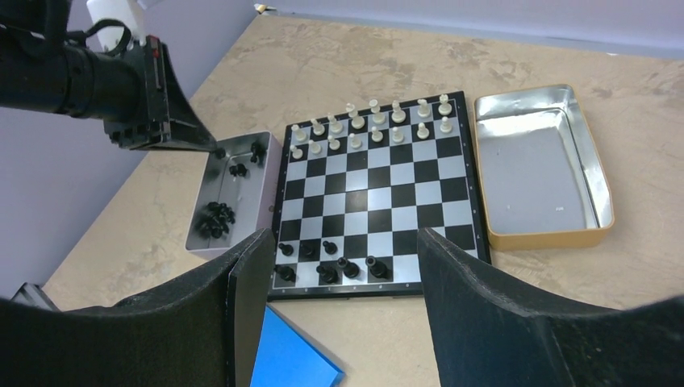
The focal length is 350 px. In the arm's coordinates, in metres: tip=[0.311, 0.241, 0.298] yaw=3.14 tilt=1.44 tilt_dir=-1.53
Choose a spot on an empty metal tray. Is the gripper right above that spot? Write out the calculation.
Empty metal tray: at (540, 238)
Spot straight below the gripper: (433, 337)
Gap right in the image ≈ 0.124 m
Gap up in the image ≈ 0.083 m
Image right, in the arm's axes = (cos(yaw), sin(yaw)) = (cos(3.14), sin(3.14)) = (-1.000, 0.002)
Image up, in the arm's axes = (-sin(yaw), cos(yaw)) = (-0.002, -1.000)
Move = gap right × image right + gap up × image up = 0.124 × (-1.000, 0.002) + 0.083 × (-0.002, -1.000) = (-0.124, -0.083) m
Goal = tip + move = (0.311, 0.241) + (-0.124, -0.083) = (0.187, 0.158) m
Length of the move = √((-0.124)² + (-0.083)²) = 0.149 m
Lined up (within 0.02 m)? 0.149 ≥ 0.02, so no
